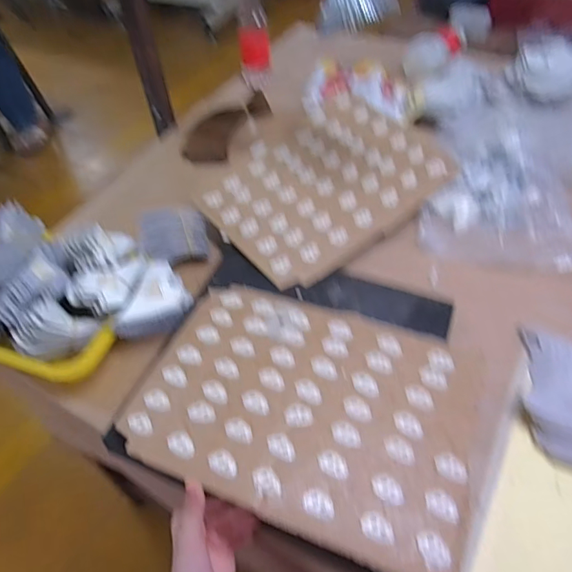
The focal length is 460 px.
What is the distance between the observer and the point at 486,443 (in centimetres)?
45.8

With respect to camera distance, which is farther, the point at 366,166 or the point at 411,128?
the point at 411,128

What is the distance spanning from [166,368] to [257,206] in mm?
266

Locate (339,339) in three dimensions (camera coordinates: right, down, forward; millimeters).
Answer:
(58, 60, 513)

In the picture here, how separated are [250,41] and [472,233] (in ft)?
1.849

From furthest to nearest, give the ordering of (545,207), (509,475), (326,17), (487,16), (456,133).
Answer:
(487,16) → (456,133) → (545,207) → (326,17) → (509,475)

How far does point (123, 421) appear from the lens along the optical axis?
443 mm

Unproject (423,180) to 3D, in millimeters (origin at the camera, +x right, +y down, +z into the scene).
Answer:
(191, -147, 667)

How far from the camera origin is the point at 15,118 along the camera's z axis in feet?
6.420

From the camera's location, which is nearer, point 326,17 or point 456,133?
point 326,17

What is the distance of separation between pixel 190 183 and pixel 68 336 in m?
0.290

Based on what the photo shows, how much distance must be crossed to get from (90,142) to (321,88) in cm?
170.1

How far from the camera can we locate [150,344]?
529 millimetres

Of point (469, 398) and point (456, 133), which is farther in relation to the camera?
point (456, 133)

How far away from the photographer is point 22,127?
1995 millimetres

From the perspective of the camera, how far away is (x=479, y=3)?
2344 mm

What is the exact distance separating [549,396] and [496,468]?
0.094 meters

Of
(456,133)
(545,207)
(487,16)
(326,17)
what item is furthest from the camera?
(487,16)

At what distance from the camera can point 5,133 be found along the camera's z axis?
197.9cm

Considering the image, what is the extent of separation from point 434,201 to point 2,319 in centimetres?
56.9

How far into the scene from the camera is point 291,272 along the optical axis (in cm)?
58.4

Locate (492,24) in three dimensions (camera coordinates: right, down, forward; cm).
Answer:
(96.7, -122.8, 229.0)

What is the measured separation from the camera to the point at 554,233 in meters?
0.600
